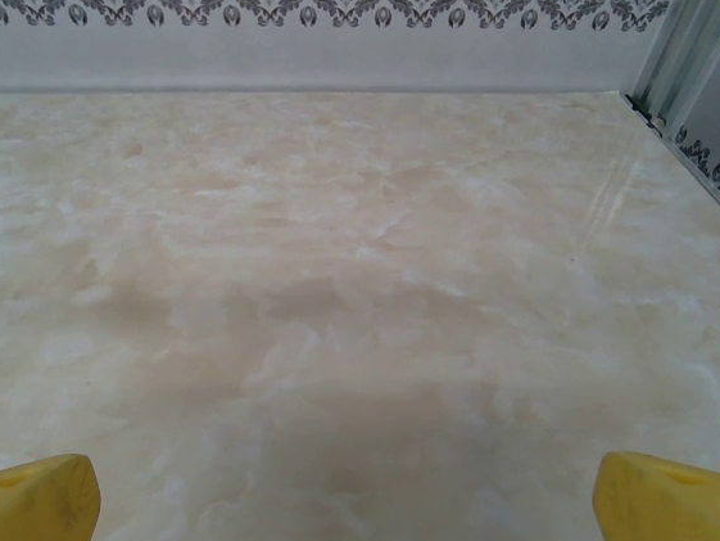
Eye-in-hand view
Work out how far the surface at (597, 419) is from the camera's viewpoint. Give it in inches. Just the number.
8
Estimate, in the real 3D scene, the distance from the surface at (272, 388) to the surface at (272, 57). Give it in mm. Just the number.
306
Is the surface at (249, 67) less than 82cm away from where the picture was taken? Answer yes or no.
yes
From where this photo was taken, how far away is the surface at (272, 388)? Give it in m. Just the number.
0.21
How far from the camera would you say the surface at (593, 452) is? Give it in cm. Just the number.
19
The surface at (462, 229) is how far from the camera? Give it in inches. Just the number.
11
